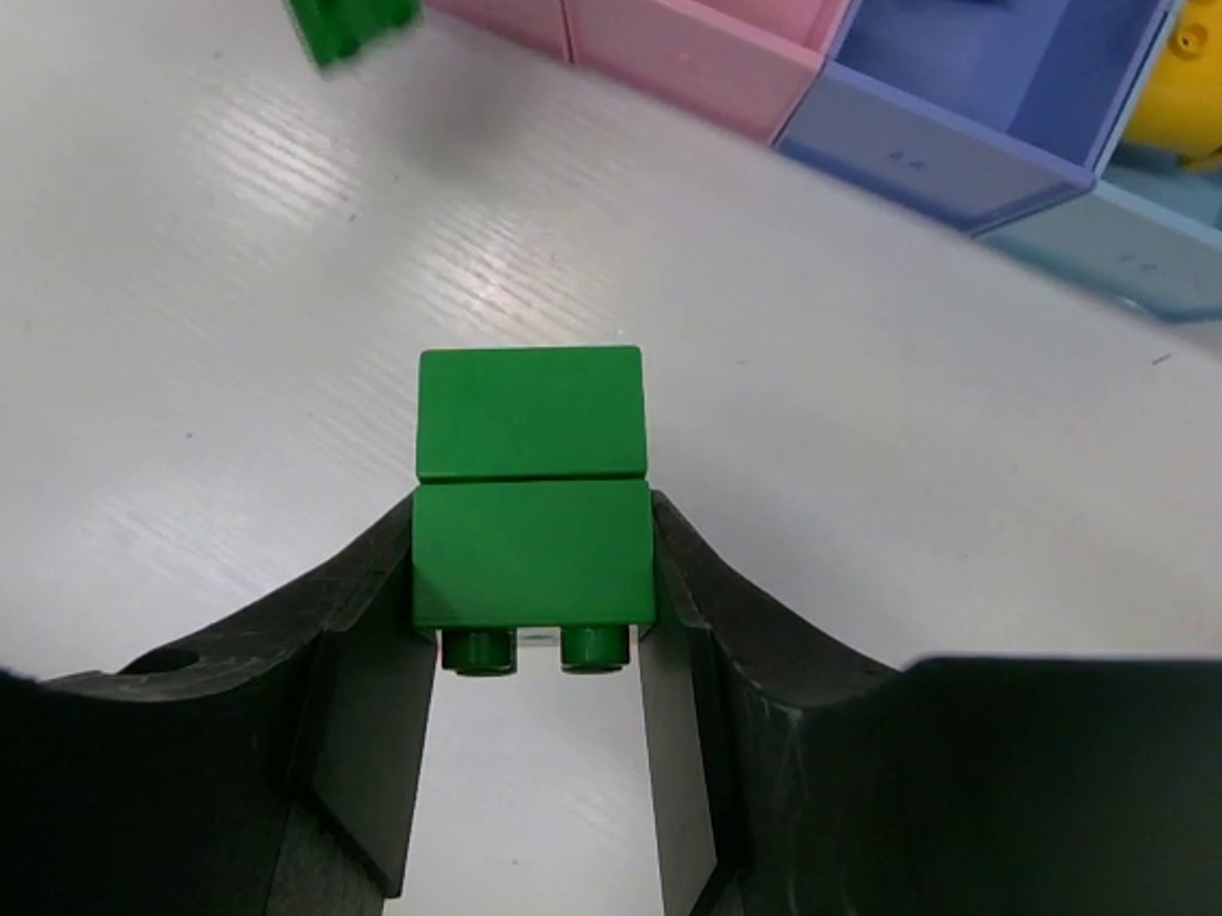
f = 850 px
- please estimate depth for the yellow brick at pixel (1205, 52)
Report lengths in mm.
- approx. 241 mm
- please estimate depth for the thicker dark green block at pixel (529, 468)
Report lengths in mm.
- approx. 112 mm
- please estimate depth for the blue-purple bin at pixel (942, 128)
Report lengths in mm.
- approx. 216 mm
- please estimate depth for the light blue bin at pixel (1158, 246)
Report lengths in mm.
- approx. 226 mm
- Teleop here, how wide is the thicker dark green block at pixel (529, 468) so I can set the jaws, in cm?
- approx. 1.9 cm
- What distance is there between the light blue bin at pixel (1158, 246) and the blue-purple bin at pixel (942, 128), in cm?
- approx. 7.0 cm
